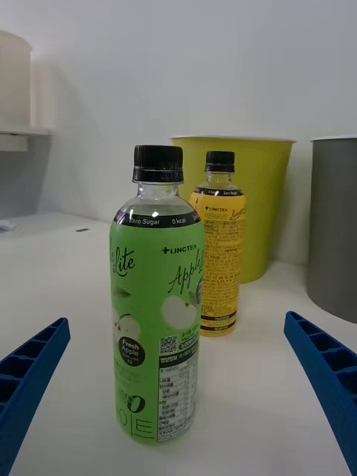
Query: How broad is the green bottle at (156,297)? Answer in a sentence.
Result: Edge to edge, the green bottle at (156,297) spans 5.9 centimeters.
Query: Give me the depth of the green bottle at (156,297). Answer in a sentence.
Result: From the lens, the green bottle at (156,297) is about 17.6 centimeters away.
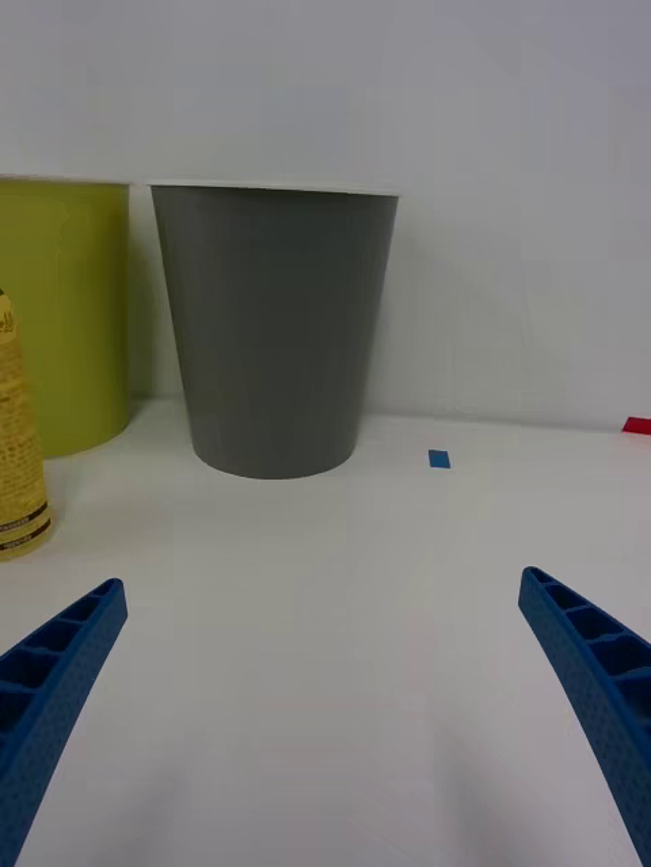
Query: How broad is the gray bin at (274,324)? Answer in a sentence.
Result: Edge to edge, the gray bin at (274,324) spans 16.9 centimeters.
Query: Give me the depth of the light green bin at (63,313). Answer in a sentence.
Result: From the lens, the light green bin at (63,313) is about 43.0 centimeters away.
